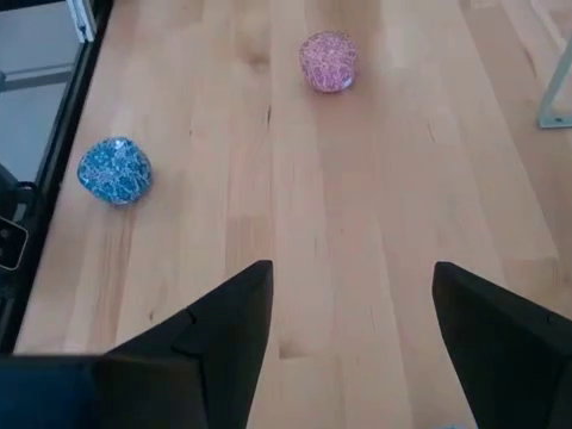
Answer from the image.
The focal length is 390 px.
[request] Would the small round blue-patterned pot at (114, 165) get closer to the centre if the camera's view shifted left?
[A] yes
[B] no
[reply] A
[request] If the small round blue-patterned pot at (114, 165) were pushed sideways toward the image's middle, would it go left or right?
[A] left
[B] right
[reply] B
